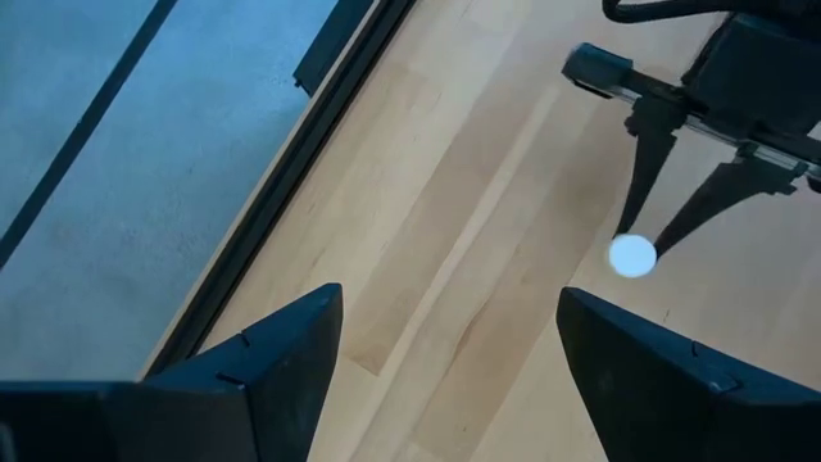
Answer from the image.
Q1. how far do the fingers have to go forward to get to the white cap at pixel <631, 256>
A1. About 14.2 cm

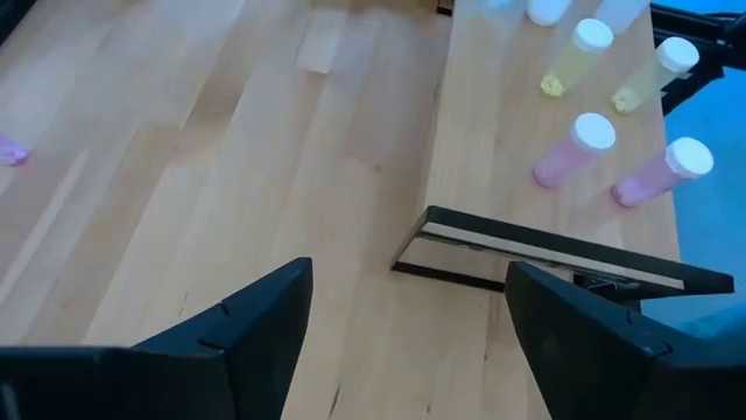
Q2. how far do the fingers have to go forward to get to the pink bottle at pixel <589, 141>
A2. About 14.0 cm

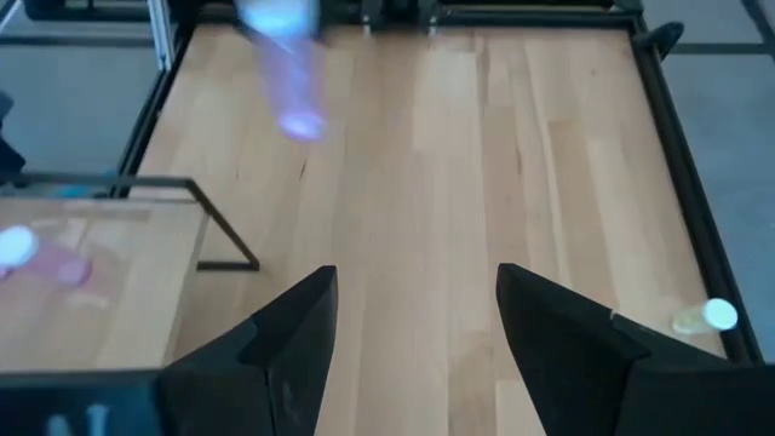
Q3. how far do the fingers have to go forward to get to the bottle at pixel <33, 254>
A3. About 14.4 cm

